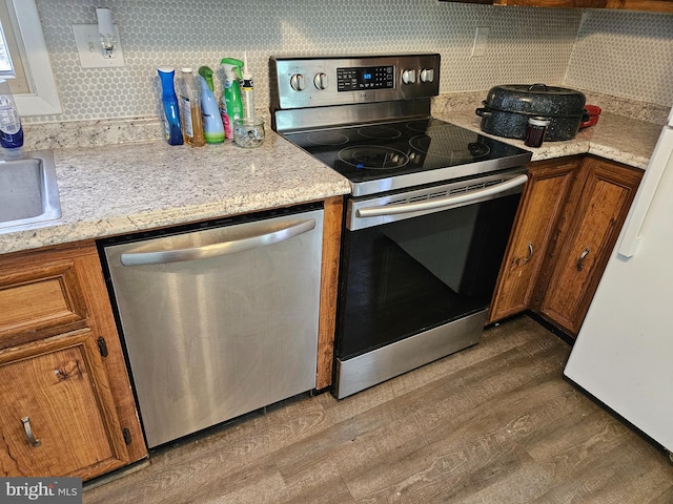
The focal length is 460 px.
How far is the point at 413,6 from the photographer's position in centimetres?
179

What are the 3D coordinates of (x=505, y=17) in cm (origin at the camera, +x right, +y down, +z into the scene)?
(74, -103, 202)

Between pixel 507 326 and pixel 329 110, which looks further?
pixel 507 326

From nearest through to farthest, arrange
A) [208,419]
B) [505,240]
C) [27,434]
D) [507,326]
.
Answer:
[27,434] → [208,419] → [505,240] → [507,326]

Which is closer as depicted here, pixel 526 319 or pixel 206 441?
pixel 206 441

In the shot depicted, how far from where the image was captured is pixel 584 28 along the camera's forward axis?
221 centimetres

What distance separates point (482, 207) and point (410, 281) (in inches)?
13.9

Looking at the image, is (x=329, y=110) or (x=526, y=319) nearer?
(x=329, y=110)

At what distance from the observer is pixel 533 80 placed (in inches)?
88.9

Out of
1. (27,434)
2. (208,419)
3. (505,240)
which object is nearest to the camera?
(27,434)

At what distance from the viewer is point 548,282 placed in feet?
6.56

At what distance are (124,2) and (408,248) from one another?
43.4 inches

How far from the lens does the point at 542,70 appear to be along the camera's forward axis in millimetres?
2260

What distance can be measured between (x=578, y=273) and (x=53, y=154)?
75.6 inches

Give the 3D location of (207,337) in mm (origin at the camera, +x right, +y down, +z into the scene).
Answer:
(-359, 239, 1288)

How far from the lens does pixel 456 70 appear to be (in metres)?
2.02

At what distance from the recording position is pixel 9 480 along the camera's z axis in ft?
3.87

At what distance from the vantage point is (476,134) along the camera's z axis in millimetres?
1756

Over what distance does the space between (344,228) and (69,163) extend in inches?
31.3

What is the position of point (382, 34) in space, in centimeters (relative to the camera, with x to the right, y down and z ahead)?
(18, -84, 177)

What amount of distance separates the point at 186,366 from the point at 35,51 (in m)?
0.96

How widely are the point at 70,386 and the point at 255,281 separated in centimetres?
52

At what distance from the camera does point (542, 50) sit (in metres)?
2.21
